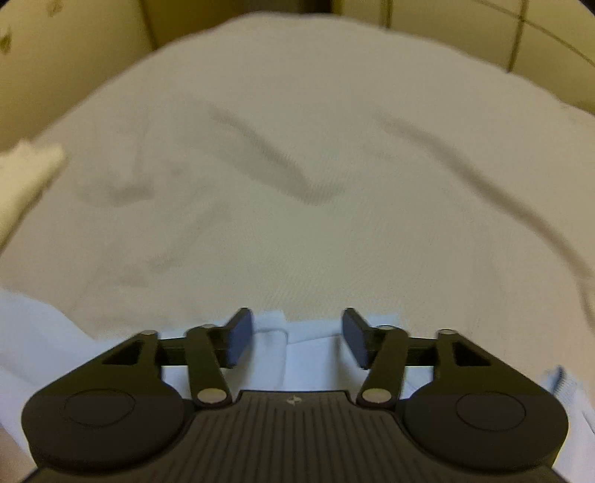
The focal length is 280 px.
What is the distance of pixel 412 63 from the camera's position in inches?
12.93

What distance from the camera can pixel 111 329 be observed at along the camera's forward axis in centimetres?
16.6

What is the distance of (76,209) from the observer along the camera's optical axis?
0.749ft

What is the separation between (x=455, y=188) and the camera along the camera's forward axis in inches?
8.09

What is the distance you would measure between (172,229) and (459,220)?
23.1 cm

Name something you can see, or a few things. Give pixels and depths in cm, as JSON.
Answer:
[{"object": "light blue sweatshirt", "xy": [294, 357], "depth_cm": 14.0}]

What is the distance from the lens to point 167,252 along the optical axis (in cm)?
19.6

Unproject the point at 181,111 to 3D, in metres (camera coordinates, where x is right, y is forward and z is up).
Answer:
(-0.148, 0.283, 0.180)

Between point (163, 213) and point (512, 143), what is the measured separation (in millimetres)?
379

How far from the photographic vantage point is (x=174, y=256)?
194 mm

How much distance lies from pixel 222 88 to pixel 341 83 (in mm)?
151

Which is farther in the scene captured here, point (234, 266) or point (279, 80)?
point (279, 80)

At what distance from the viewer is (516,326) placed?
149 millimetres

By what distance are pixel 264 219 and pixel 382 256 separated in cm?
9.0

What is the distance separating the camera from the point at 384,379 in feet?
0.21

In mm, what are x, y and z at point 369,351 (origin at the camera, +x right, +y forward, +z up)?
(25, 93, -34)

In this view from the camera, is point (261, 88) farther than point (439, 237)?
Yes

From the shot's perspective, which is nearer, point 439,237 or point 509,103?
point 439,237
